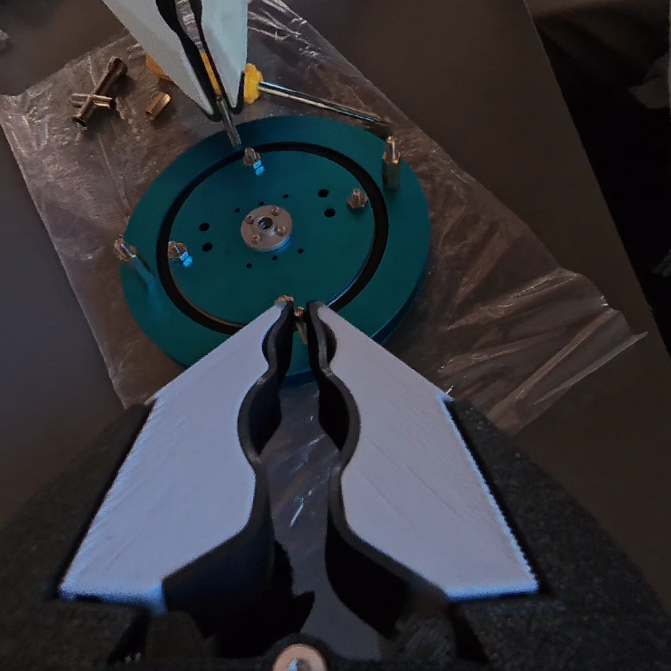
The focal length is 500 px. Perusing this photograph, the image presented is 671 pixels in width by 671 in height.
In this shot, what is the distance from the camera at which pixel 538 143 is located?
230mm

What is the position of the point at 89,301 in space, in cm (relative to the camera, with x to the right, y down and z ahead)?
(-11.1, -1.5, 21.6)

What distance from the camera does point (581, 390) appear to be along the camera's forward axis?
0.18 m

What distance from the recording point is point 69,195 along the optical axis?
0.806ft

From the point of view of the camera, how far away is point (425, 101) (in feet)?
0.81

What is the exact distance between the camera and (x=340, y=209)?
19.1 centimetres

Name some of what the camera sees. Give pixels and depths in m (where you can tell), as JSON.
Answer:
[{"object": "clear plastic sheet", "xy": [516, 274]}, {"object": "yellow handle", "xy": [250, 75]}, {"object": "black ring", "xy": [382, 222]}, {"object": "silver hub", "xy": [266, 224], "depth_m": 0.192}, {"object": "thin post", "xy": [231, 132], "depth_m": 0.205}, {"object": "small brass standoff", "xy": [299, 320]}]

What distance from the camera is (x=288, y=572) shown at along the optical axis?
0.527 feet

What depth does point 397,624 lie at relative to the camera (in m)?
0.07

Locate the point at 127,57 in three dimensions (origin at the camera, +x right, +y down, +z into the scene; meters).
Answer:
(-0.122, -0.160, 0.288)

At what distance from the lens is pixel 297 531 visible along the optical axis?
0.17 metres
